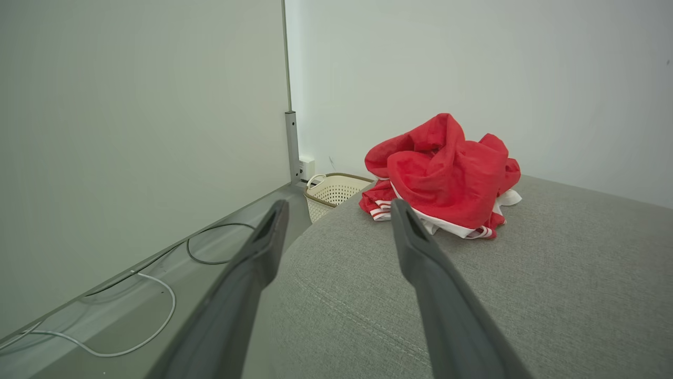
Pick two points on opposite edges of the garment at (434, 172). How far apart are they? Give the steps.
Real span ≈ 20.1 cm
Edge pixels: (365, 162), (513, 184)
Span in pixels = √((513 - 365)² + (184 - 162)²) = 150 px
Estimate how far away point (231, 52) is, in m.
0.73
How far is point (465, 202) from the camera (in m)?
0.27
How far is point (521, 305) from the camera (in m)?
0.22
